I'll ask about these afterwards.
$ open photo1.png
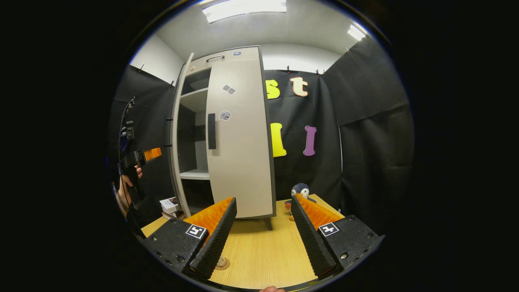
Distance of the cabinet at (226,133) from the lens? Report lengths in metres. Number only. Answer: 0.431
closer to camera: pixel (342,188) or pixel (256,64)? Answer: pixel (256,64)
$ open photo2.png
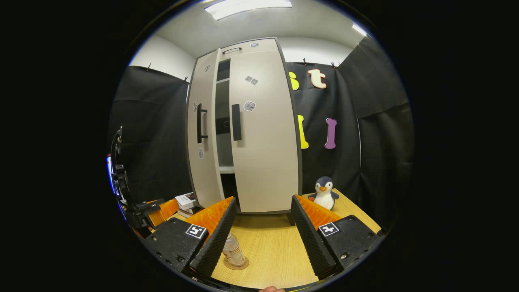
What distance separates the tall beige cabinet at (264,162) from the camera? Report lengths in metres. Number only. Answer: 0.426
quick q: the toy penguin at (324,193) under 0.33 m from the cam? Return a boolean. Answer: False
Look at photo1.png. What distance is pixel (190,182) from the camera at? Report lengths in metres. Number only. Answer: 0.659
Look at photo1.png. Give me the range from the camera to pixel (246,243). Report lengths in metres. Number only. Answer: 0.367
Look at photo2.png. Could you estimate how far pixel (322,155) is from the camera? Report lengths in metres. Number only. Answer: 0.896
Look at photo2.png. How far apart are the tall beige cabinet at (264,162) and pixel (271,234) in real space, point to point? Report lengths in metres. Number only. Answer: 0.355
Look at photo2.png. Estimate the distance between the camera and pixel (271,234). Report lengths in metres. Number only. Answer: 0.414
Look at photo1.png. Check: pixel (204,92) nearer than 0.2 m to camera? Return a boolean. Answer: False
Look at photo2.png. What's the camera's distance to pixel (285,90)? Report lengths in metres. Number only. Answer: 0.381
